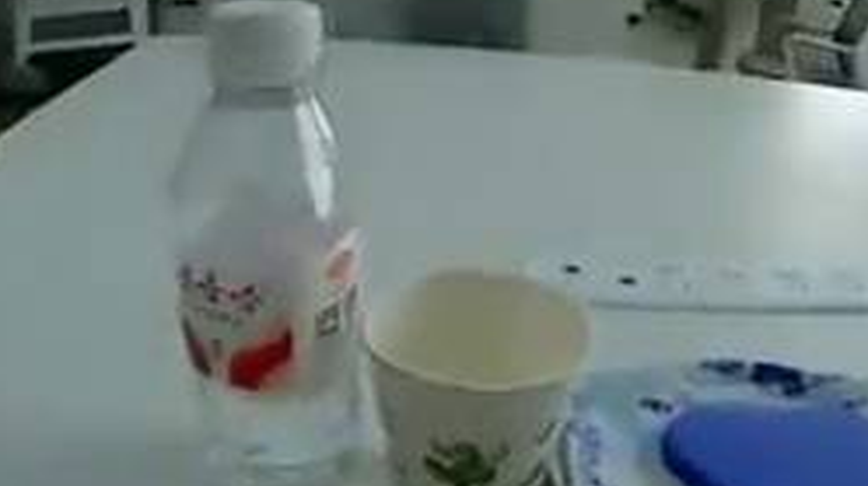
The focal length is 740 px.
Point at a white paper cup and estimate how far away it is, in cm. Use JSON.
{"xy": [477, 351], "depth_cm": 25.2}
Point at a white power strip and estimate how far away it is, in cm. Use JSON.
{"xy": [617, 281], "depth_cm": 42.7}
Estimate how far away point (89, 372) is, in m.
0.300
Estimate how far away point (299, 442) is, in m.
0.227
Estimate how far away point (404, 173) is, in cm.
54.4
